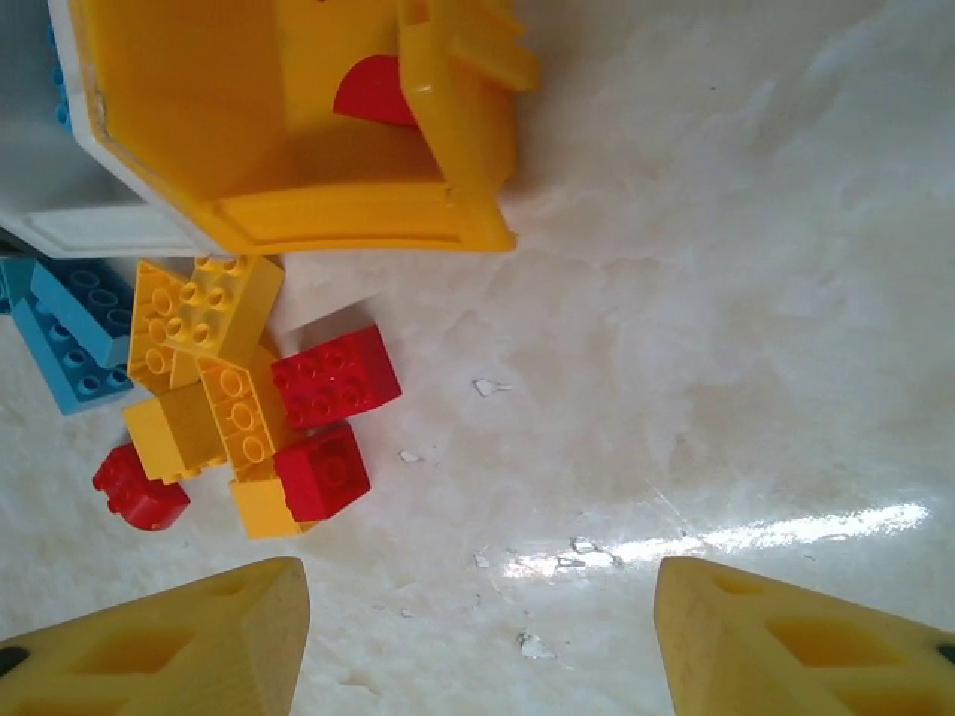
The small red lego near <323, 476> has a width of 35 mm.
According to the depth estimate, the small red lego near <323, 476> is 247 mm from the camera.
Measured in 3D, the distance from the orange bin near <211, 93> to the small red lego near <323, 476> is 152 mm.
